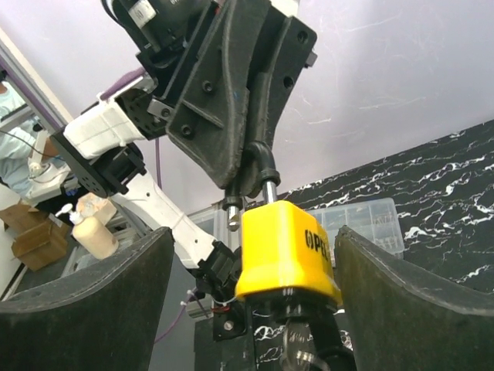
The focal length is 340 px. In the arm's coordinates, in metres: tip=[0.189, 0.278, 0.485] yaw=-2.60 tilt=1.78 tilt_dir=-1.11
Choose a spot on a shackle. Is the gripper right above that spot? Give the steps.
Shackle: pixel (263, 165)
Spot straight below the gripper: below the picture
Error right in the picture ≈ 0.016 m
Error up in the picture ≈ 0.022 m
Picture right, in the arm's axes = (cos(yaw), sin(yaw)) = (cos(-2.60), sin(-2.60)) = (-0.857, -0.516)
Picture up, in the arm's axes = (-sin(yaw), cos(yaw)) = (0.516, -0.857)
Move = error right × picture right + error up × picture up = 0.016 × (-0.857, -0.516) + 0.022 × (0.516, -0.857) = (-0.002, -0.027) m
New position = tip + move = (0.189, 0.278) + (-0.002, -0.027) = (0.187, 0.251) m
Length of the move = √((-0.002)² + (-0.027)²) = 0.027 m
Lined up (within 0.02 m)? 0.027 ≥ 0.02, so no
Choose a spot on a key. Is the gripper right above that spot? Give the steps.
Key: pixel (299, 352)
Spot straight below the gripper: below the picture
Error right in the picture ≈ 0.019 m
Error up in the picture ≈ -0.054 m (measured parallel to the ground, though from here the point appears above the landing spot)
Picture right, in the arm's axes = (cos(yaw), sin(yaw)) = (cos(-2.60), sin(-2.60)) = (-0.857, -0.516)
Picture up, in the arm's axes = (-sin(yaw), cos(yaw)) = (0.516, -0.857)
Move = error right × picture right + error up × picture up = 0.019 × (-0.857, -0.516) + (-0.054) × (0.516, -0.857) = (-0.044, 0.036) m
New position = tip + move = (0.189, 0.278) + (-0.044, 0.036) = (0.145, 0.314) m
Length of the move = √((-0.044)² + 0.036²) = 0.057 m
Lined up (within 0.02 m)? 0.057 ≥ 0.02, so no
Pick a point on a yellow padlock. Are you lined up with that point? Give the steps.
Yellow padlock: pixel (285, 250)
Spot straight below the gripper: below the picture
Error right in the picture ≈ 0.022 m
Error up in the picture ≈ -0.031 m (measured parallel to the ground, though from here the point appears above the landing spot)
Picture right, in the arm's axes = (cos(yaw), sin(yaw)) = (cos(-2.60), sin(-2.60)) = (-0.857, -0.516)
Picture up, in the arm's axes = (-sin(yaw), cos(yaw)) = (0.516, -0.857)
Move = error right × picture right + error up × picture up = 0.022 × (-0.857, -0.516) + (-0.031) × (0.516, -0.857) = (-0.035, 0.015) m
New position = tip + move = (0.189, 0.278) + (-0.035, 0.015) = (0.154, 0.293) m
Length of the move = √((-0.035)² + 0.015²) = 0.038 m
Lined up (within 0.02 m)? 0.038 ≥ 0.02, so no
